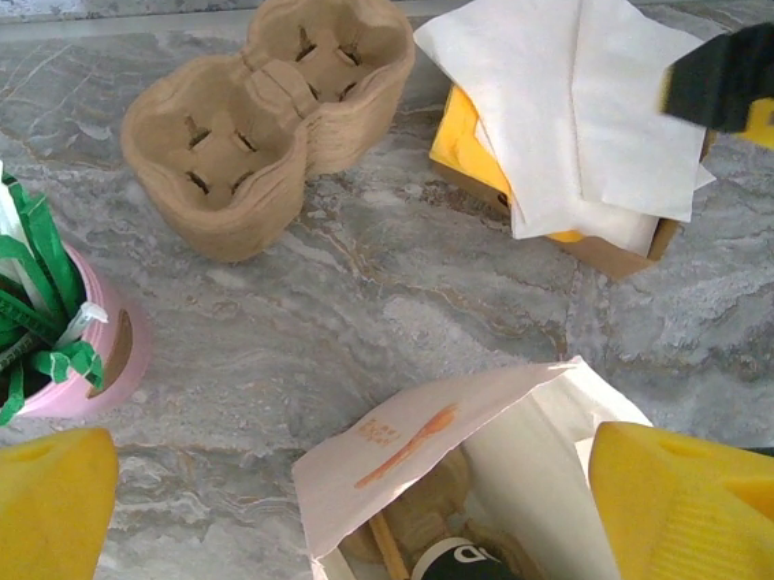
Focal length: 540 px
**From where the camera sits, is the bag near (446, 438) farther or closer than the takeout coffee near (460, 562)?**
Closer

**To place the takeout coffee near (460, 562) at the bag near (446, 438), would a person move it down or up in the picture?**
Up

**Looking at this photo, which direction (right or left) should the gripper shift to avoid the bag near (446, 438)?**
Left

